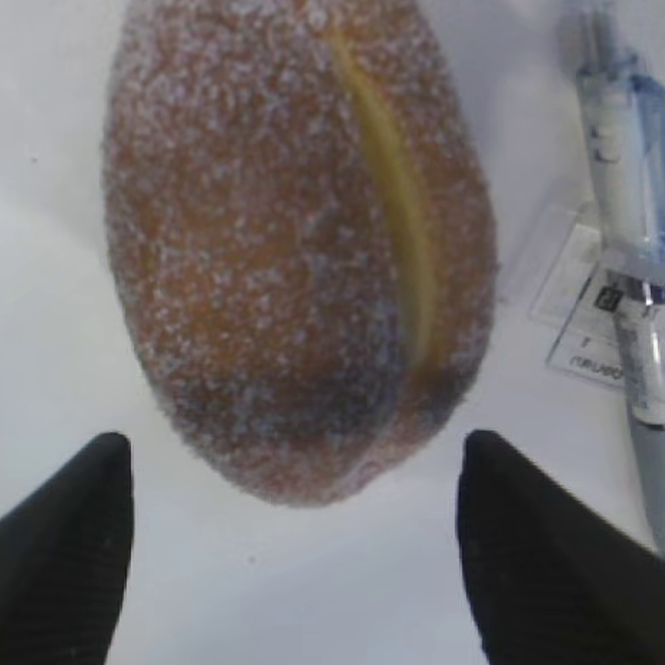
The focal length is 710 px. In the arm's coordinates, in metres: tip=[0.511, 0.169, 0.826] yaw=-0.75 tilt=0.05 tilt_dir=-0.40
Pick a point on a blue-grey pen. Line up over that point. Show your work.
Blue-grey pen: pixel (644, 262)
Going straight down, the gripper lands at: (297, 482)
Gap right in the image ~ 0.078 m
Gap up in the image ~ 0.025 m
Image right, in the arm's axes = (cos(yaw), sin(yaw)) = (cos(-0.75), sin(-0.75)) = (0.732, -0.682)
Image up, in the arm's axes = (-sin(yaw), cos(yaw)) = (0.682, 0.732)
Move = gap right * image right + gap up * image up = 0.078 * (0.732, -0.682) + 0.025 * (0.682, 0.732) = (0.074, -0.035) m
Goal = tip + move = (0.511, 0.169) + (0.074, -0.035) = (0.585, 0.134) m
Length of the move = sqrt(0.074**2 + (-0.035)**2) = 0.082 m
Lined up before moving (within 0.02 m)? 0.082 >= 0.02, so no
